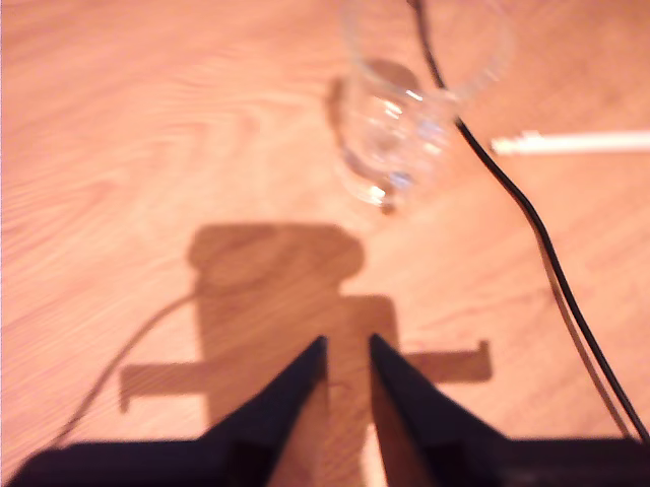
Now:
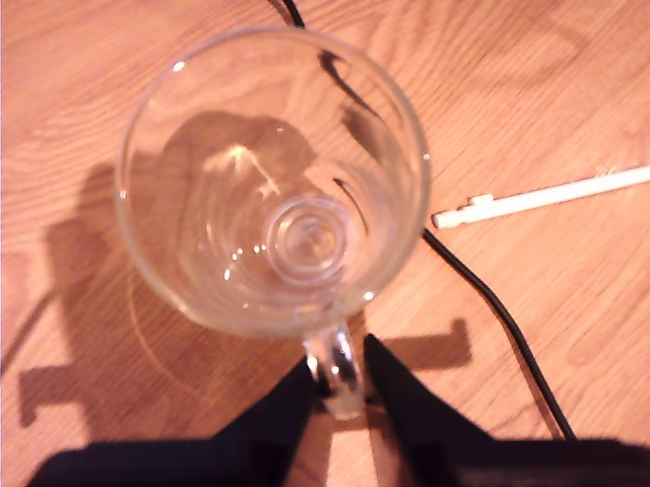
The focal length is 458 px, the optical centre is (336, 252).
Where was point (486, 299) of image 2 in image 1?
[524, 209]
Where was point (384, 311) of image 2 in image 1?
[441, 204]
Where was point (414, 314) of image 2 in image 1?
[464, 209]
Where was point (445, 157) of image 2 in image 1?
[506, 104]
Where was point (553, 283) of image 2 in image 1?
[581, 207]
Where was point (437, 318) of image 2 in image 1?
[481, 215]
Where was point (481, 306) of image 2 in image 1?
[519, 213]
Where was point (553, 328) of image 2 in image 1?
[576, 239]
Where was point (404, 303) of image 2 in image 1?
[457, 201]
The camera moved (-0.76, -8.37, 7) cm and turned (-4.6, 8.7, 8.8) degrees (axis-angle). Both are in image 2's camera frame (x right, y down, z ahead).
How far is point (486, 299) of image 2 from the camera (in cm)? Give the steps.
In image 1: (524, 209)
Lens distortion: small
Corrected for the turn = (524, 209) rotated by (4.6, -8.7, -8.8) degrees = (438, 152)
Parallax in y = 152 - 299 = -147 px
Pixels from centre = 152 - 252 = -100 px
Depth = (focal length * move down - pixels from centre * move ahead) / parallax = (458 * (-8.37) - (-100) * 7) / (-147) = (-3833.46 - (-700)) / (-147) = -3133.46 / (-147) = 21.3 cm
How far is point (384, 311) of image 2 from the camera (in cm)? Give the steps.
In image 1: (441, 204)
Lens distortion: small
Corrected for the turn = (441, 204) rotated by (4.6, -8.7, -8.8) degrees = (360, 158)
Parallax in y = 158 - 311 = -153 px
Pixels from centre = 158 - 252 = -94 px
Depth = (focal length * move down - pixels from centre * move ahead) / parallax = (458 * (-8.37) - (-94) * 7) / (-153) = (-3833.46 - (-658)) / (-153) = -3175.46 / (-153) = 20.8 cm
